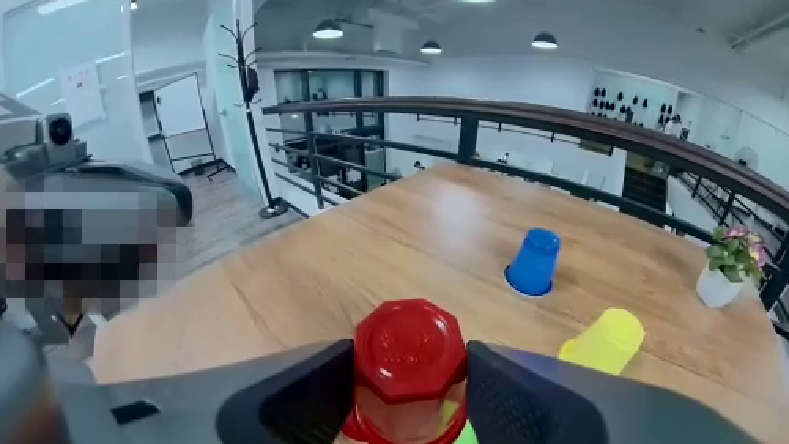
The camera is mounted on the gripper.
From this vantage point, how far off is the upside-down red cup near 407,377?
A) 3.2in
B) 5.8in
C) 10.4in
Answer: A
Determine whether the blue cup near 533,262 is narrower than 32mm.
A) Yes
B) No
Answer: B
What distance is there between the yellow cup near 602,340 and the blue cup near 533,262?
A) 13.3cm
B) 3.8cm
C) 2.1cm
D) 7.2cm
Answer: A
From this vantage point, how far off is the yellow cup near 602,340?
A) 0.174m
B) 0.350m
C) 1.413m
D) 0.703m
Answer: A
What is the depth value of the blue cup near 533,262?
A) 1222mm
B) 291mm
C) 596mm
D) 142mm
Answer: B
